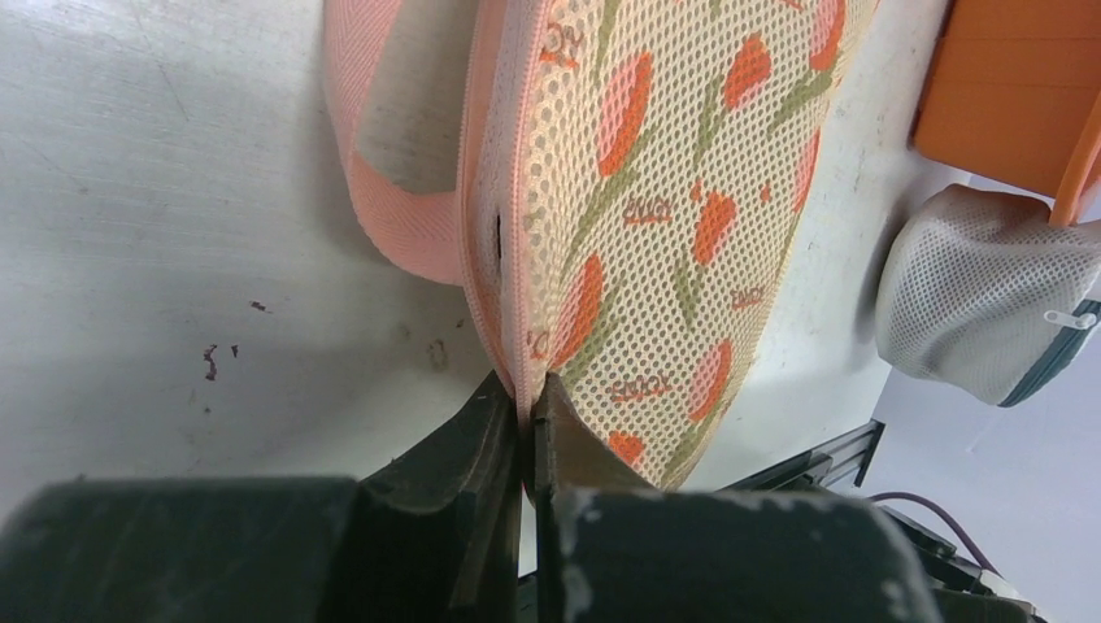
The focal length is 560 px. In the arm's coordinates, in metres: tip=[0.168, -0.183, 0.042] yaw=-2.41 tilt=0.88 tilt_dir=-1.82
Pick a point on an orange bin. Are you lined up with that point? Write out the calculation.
Orange bin: at (1010, 97)
Going straight down, the gripper lands at: (448, 337)
Gap right in the picture ≈ 0.395 m
Gap up in the picture ≈ 0.055 m
Picture right, in the arm's axes = (cos(yaw), sin(yaw)) = (cos(-2.41), sin(-2.41)) = (-0.744, -0.668)
Picture up, in the arm's axes = (-sin(yaw), cos(yaw)) = (0.668, -0.744)
Move = gap right * picture right + gap up * picture up = 0.395 * (-0.744, -0.668) + 0.055 * (0.668, -0.744) = (-0.257, -0.305) m
Goal = tip + move = (0.168, -0.183) + (-0.257, -0.305) = (-0.089, -0.488) m
Length of the move = sqrt((-0.257)^2 + (-0.305)^2) = 0.399 m
Lined up (within 0.02 m)? 0.399 >= 0.02, so no
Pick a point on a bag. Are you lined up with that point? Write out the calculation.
Bag: at (609, 230)
Going straight down, the gripper lands at: (448, 337)
Gap right in the picture ≈ 0.028 m
Gap up in the picture ≈ 0.036 m
Picture right, in the arm's axes = (cos(yaw), sin(yaw)) = (cos(-2.41), sin(-2.41)) = (-0.744, -0.668)
Picture up, in the arm's axes = (-sin(yaw), cos(yaw)) = (0.668, -0.744)
Move = gap right * picture right + gap up * picture up = 0.028 * (-0.744, -0.668) + 0.036 * (0.668, -0.744) = (0.003, -0.045) m
Goal = tip + move = (0.168, -0.183) + (0.003, -0.045) = (0.171, -0.228) m
Length of the move = sqrt(0.003^2 + (-0.045)^2) = 0.045 m
Lined up (within 0.02 m)? 0.045 >= 0.02, so no
